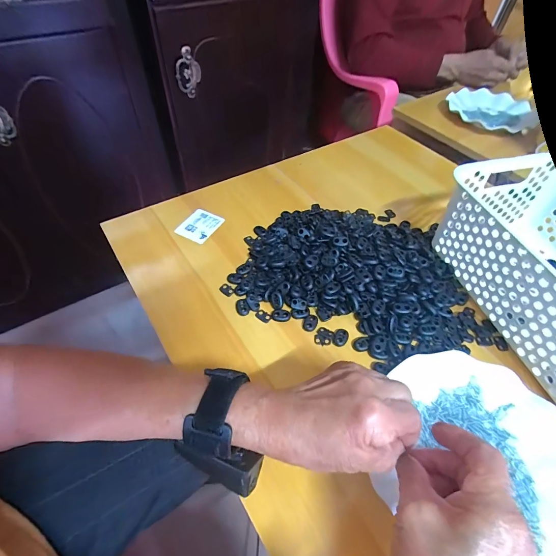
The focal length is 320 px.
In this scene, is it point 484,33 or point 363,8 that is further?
point 484,33

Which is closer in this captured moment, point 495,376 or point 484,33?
point 495,376

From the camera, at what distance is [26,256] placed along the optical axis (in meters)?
0.770

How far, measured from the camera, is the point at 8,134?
0.581 m

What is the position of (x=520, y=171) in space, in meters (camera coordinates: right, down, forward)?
(0.312, -0.138, 0.414)

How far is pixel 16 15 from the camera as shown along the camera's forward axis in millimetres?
486

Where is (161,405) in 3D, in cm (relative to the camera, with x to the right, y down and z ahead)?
(-8.2, 9.0, 22.6)

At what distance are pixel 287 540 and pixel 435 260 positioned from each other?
342 millimetres

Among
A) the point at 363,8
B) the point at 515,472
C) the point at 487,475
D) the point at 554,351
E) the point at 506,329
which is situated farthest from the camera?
the point at 363,8

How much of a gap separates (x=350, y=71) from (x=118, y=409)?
3.089 ft

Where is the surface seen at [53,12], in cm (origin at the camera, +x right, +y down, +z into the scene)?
(-35.6, -42.1, 50.8)

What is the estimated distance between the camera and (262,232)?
1.501 feet

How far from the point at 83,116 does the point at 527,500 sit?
0.977 m

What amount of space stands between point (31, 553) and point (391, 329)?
1.266 ft

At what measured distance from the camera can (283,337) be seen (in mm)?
363

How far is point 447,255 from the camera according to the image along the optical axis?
0.425m

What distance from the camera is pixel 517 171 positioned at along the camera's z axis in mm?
412

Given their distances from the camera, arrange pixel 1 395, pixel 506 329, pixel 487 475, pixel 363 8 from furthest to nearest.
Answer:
1. pixel 363 8
2. pixel 506 329
3. pixel 1 395
4. pixel 487 475

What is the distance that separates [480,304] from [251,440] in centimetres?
32.2

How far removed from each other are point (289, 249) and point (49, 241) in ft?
2.093

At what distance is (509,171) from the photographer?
1.345 feet

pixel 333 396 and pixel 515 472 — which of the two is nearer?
pixel 333 396

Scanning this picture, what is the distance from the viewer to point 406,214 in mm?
507
